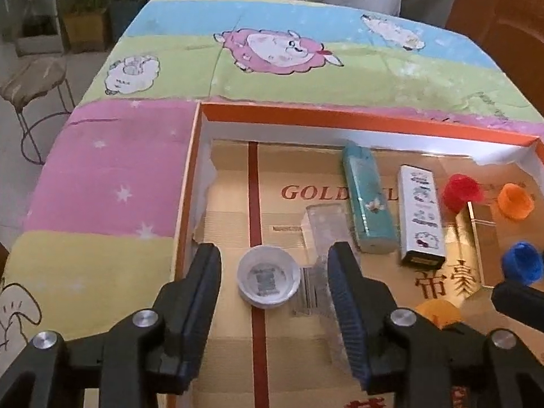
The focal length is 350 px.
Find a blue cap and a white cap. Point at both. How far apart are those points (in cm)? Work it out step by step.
Blue cap: at (521, 263), depth ≈ 17.3 cm
White cap: at (269, 276), depth ≈ 16.6 cm
Offset across the image ≈ 16.0 cm
Depth offset = 17.3 − 16.6 = 0.7 cm
Straight-line distance = √(offset across the image² + depth offset²) = √(16.0² + 0.7²) = 16.0 cm
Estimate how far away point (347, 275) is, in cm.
9.9
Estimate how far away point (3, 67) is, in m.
1.382
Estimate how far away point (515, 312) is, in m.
0.129
